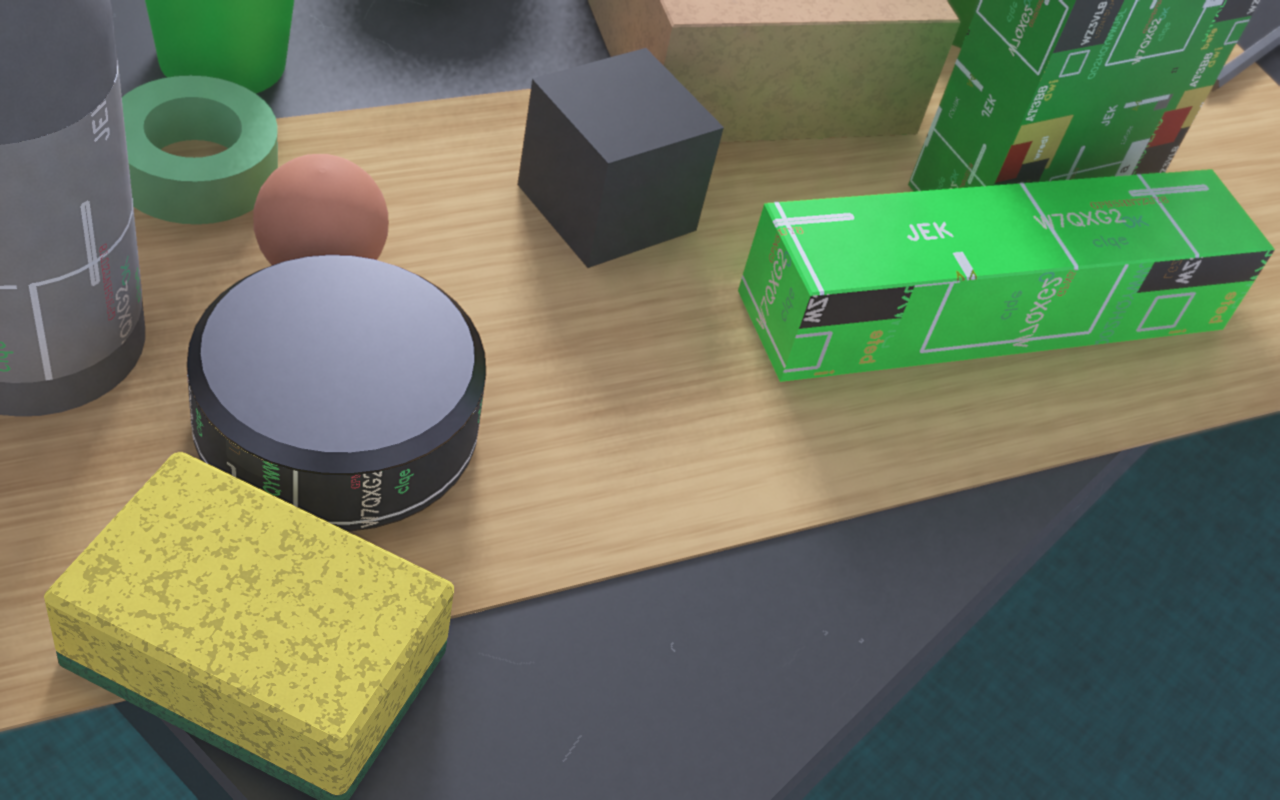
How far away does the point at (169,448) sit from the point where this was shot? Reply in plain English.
Roughly 0.446 m from the viewpoint.
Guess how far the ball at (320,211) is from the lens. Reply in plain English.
Estimated at 0.468 m.
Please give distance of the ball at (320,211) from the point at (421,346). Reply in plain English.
Around 0.061 m.
